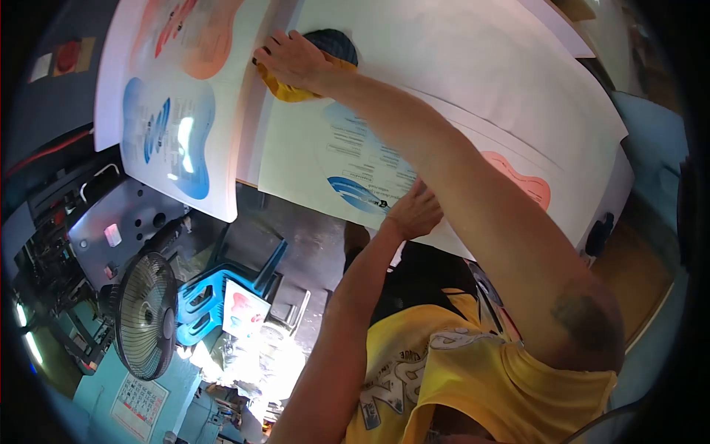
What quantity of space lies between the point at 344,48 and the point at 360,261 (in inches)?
15.05

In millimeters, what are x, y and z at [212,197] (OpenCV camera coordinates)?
(-333, -45, 491)

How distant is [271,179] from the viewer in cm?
49.0

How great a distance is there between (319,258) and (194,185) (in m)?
1.167

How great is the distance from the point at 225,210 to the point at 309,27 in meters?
0.460

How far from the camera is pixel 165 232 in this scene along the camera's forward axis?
71.5 centimetres

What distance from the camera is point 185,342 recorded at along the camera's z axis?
1.186 m

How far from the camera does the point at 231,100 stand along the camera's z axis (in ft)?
1.243

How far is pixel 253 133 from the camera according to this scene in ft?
1.452

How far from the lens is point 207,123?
15.79 inches

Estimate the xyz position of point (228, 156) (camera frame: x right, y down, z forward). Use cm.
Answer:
(-25.6, -12.7, 43.3)

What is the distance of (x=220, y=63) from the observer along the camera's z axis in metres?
0.333

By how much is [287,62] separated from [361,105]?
0.547 feet

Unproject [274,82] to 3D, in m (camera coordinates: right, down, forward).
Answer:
(-0.146, -0.265, 0.381)

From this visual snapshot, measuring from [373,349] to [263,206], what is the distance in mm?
1267

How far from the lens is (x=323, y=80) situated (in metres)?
0.304

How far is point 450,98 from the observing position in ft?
1.192

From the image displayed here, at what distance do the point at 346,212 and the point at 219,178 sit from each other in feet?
1.006
